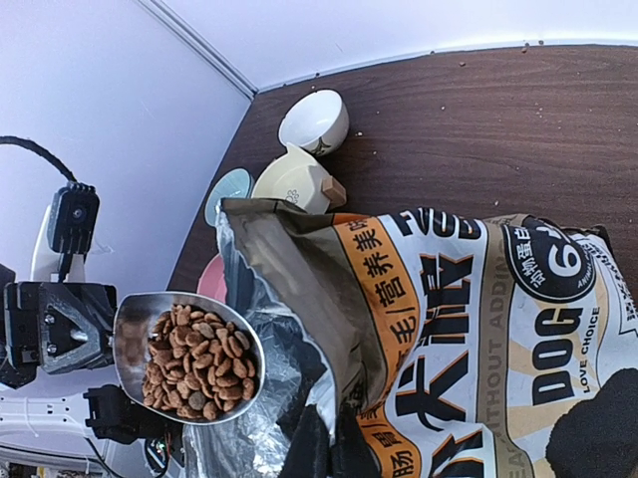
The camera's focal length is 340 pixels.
Quick one: how much further out is the cream dish at (296, 181) than the kibble at (194, 363) (centimetres)? Just the number.
39.1
Which is closer: point (140, 304), point (124, 266)?
point (140, 304)
From the camera's point of view, is point (199, 218) more than 120 centimetres away? Reply YES or NO.
NO
Estimate how far from the lens point (372, 14) is. (Unit: centimetres) Just the number.
50.4
Which would the camera see as farther away: point (313, 50) or point (57, 408)?
point (313, 50)
Depth estimate for point (493, 168), please. (Unit: centimetres) Just the number.
36.9
